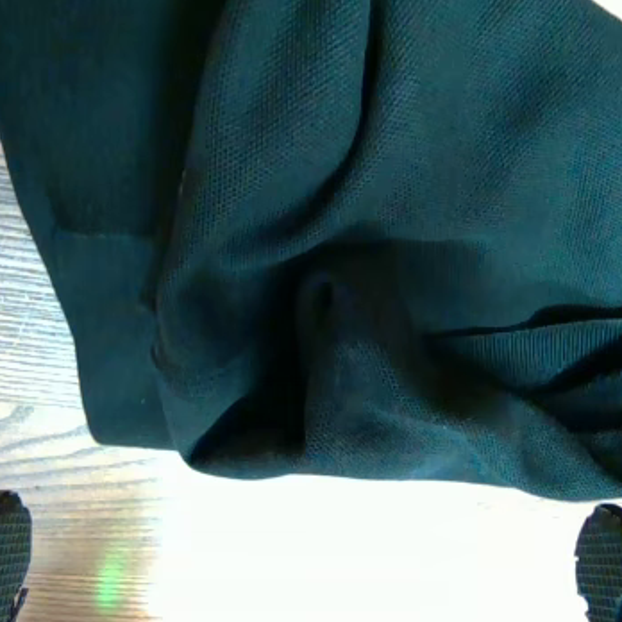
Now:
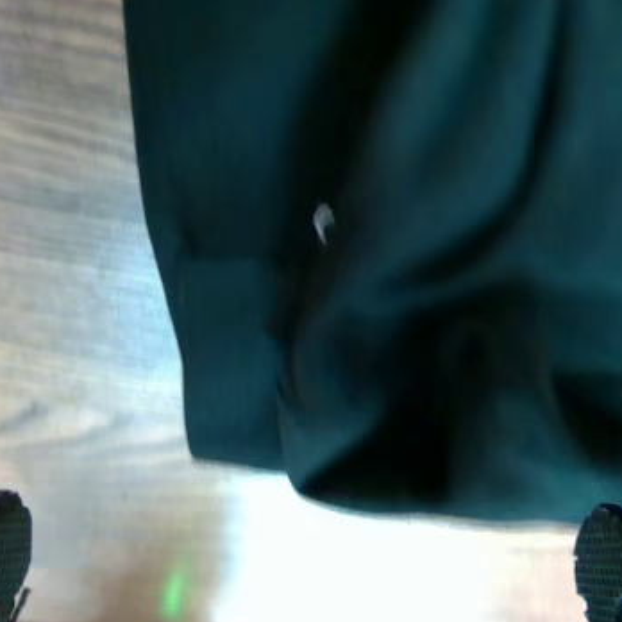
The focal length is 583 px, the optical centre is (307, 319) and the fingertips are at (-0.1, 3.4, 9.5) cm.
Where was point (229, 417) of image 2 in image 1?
[120, 393]
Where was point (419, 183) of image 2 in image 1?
[253, 137]
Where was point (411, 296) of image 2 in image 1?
[266, 255]
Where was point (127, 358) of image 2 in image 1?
[21, 345]
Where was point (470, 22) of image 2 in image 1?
out of view
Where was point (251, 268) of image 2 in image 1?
[126, 244]
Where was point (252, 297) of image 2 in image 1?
[133, 272]
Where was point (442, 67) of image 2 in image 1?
[265, 20]
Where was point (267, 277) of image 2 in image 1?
[140, 252]
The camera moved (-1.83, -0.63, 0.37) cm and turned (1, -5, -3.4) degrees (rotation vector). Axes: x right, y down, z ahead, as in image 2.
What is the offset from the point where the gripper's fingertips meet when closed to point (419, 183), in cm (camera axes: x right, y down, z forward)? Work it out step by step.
Same point in image 1: (253, 137)
Lens distortion: small
With the camera's turn undone = (253, 137) rotated by (-1, 5, 3.4) degrees = (315, 147)
Disparity in x = 315 − 419 = -104 px
Pixels from centre = 315 − 307 = 8 px
Depth = (focal length × move right − pixels from centre × move ahead) ÷ disparity = (583 × (-1.83) − 8 × 0.37) ÷ (-104) = (-1066.89 − 2.96) ÷ (-104) = -1069.85 ÷ (-104) = 10.3 cm
Right of the camera = (x − centre x) × depth ÷ focal length = (419 − 307) × 10.3 ÷ 583 = 2.0 cm
Down from the camera = (y − centre y) × depth ÷ focal length = (183 − 319) × 10.3 ÷ 583 = -2.4 cm
Offset = (right, down, depth) − fingertips = (2.0, -2.4, 10.3) − (-0.1, 3.4, 9.5) = (2.1, -5.8, 0.8) cm
Between the fingers? no
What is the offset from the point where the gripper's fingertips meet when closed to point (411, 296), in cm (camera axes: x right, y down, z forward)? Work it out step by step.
Same point in image 1: (266, 255)
Lens distortion: small
With the camera's turn undone = (266, 255) rotated by (-1, 5, 3.4) degrees = (320, 265)
Disparity in x = 320 − 411 = -91 px
Pixels from centre = 320 − 307 = 13 px
Depth = (focal length × move right − pixels from centre × move ahead) ÷ disparity = (583 × (-1.83) − 13 × 0.37) ÷ (-91) = (-1066.89 − 4.81) ÷ (-91) = -1071.7 ÷ (-91) = 11.8 cm
Right of the camera = (x − centre x) × depth ÷ focal length = (411 − 307) × 11.8 ÷ 583 = 2.1 cm
Down from the camera = (y − centre y) × depth ÷ focal length = (296 − 319) × 11.8 ÷ 583 = -0.5 cm
Offset = (right, down, depth) − fingertips = (2.1, -0.5, 11.8) − (-0.1, 3.4, 9.5) = (2.2, -3.9, 2.3) cm
Between the fingers? no
